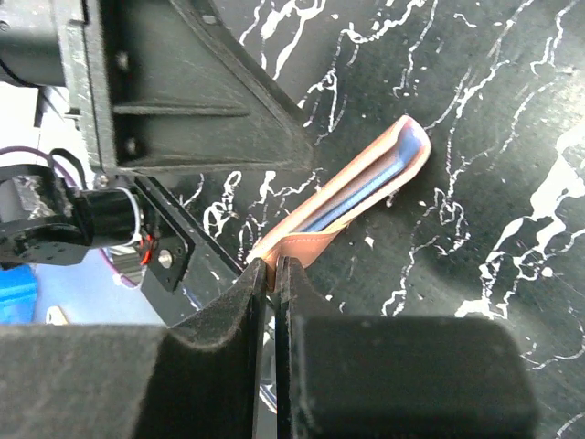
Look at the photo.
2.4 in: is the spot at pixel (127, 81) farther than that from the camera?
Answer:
Yes.
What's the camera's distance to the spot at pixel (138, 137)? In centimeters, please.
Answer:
About 14.1 cm.
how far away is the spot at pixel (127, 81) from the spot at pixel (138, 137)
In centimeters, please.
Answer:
About 2.1 cm.
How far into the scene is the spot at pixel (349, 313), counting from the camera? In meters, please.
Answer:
About 0.254 m.
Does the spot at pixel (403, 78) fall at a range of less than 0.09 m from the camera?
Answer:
No.
